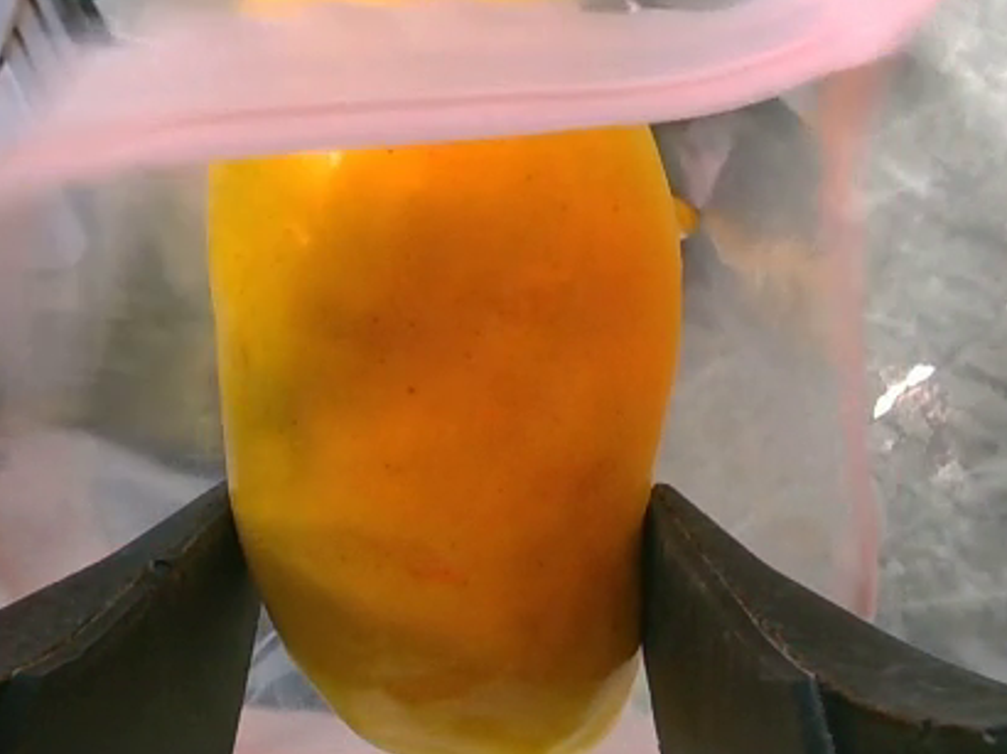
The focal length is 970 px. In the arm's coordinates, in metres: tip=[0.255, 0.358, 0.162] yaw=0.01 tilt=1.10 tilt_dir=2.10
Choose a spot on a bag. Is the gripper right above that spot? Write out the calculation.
Bag: at (772, 453)
Where the gripper would land: (852, 452)
Offset right in the image ≈ -0.023 m
Offset up in the image ≈ -0.001 m
Image right, in the arm's axes = (cos(yaw), sin(yaw)) = (cos(0.01), sin(0.01)) = (1.000, 0.010)
Image up, in the arm's axes = (-sin(yaw), cos(yaw)) = (-0.010, 1.000)
Move = offset right * image right + offset up * image up = -0.023 * (1.000, 0.010) + (-0.001) * (-0.010, 1.000) = (-0.023, -0.001) m
New position = tip + move = (0.255, 0.358) + (-0.023, -0.001) = (0.232, 0.357) m
Length of the move = sqrt((-0.023)^2 + (-0.001)^2) = 0.023 m
Lined up (within 0.02 m)? 0.023 >= 0.02, so no
